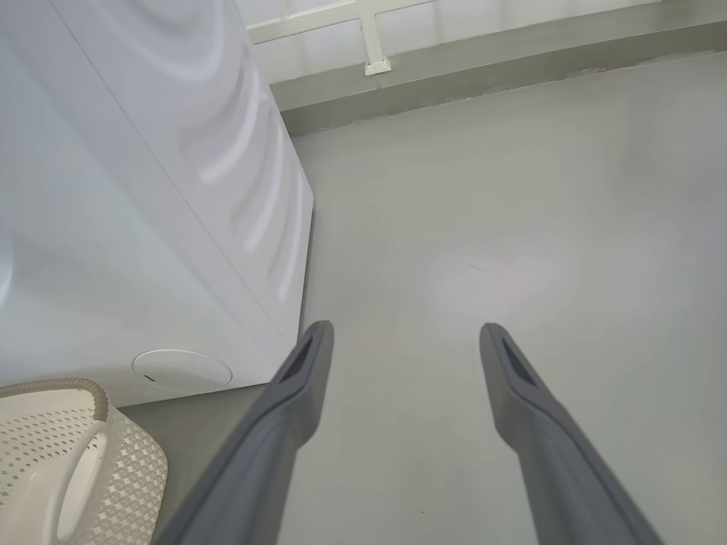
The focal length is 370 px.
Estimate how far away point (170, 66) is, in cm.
26.2
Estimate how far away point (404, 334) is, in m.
0.412
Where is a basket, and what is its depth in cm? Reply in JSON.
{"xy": [129, 474], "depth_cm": 30.2}
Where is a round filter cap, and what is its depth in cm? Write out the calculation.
Location: (182, 371)
Edges: (133, 360), (228, 382)
Size in pixels = sqrt((228 - 133)^2 + (382 - 360)^2) = 98 px
Actual size ≈ 8.7 cm
Depth = focal length * actual size / size in pixels = 370 * 8.7 / 98 = 32.8 cm
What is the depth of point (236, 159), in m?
0.343
